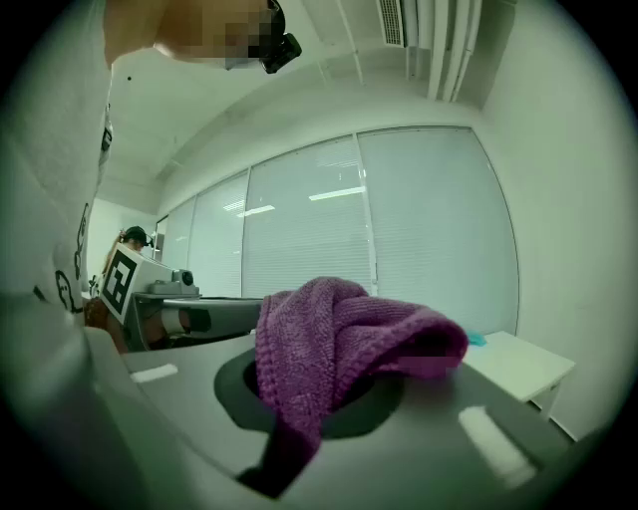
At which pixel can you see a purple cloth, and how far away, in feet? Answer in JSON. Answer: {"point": [329, 334], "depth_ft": 0.2}
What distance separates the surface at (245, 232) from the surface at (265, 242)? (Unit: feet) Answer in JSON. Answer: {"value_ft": 0.9}
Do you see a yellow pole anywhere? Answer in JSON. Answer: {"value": false}
